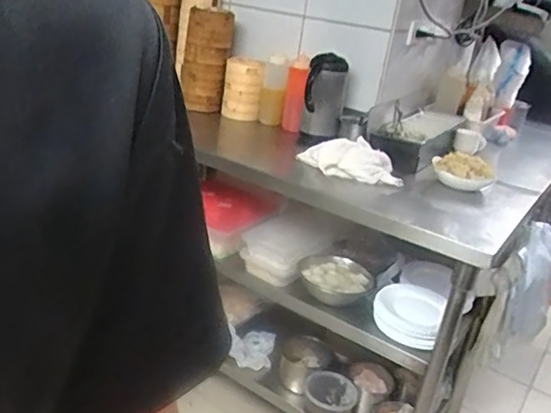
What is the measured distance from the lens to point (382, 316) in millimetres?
1448

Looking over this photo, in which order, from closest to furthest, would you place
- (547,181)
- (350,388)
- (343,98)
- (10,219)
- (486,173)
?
(10,219) → (486,173) → (350,388) → (343,98) → (547,181)

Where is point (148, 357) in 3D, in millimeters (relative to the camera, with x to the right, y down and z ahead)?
(-60, 72, 260)

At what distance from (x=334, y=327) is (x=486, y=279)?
49.7 centimetres

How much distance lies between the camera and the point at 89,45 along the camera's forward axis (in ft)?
0.608

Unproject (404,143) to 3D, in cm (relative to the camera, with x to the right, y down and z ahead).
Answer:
(38.8, -19.1, 169.4)

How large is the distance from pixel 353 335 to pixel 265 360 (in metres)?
0.434

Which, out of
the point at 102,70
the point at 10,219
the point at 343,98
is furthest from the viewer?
the point at 343,98

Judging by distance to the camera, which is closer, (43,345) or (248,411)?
(43,345)

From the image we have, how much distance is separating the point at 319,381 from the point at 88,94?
5.087ft

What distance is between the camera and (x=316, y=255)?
163.9 centimetres

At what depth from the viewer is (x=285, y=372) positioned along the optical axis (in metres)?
1.708

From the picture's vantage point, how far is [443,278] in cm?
172.5

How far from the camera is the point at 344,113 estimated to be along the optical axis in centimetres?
183.9

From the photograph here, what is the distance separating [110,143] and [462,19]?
260.1cm

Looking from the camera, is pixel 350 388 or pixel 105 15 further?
pixel 350 388

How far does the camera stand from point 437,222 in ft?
5.109

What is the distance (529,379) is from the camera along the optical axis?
7.620 ft

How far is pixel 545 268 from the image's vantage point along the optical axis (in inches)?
66.20

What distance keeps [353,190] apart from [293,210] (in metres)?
0.341

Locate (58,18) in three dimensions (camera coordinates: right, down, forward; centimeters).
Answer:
(-7.1, -6.2, 17.8)

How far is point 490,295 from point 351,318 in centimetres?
48.4

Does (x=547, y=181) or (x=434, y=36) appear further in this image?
(x=547, y=181)
